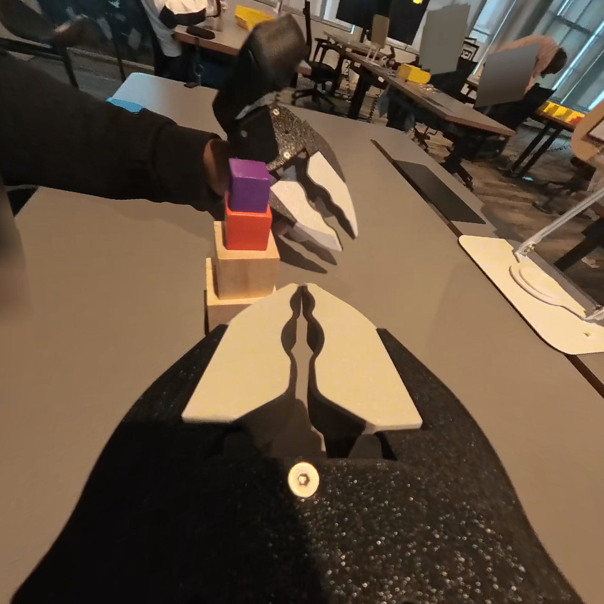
The z-distance from the camera to pixel column 31, row 75 is 0.26 m.
Measured from the camera, the closer of pixel column 89, row 24 and pixel column 321, row 218 is pixel column 321, row 218.
As the crow flies, pixel column 485, row 417 to pixel column 548, row 207 is 4.48 m.
Along the optical axis, pixel column 359, row 213 is offset behind pixel column 113, row 426 by 0.25 m.
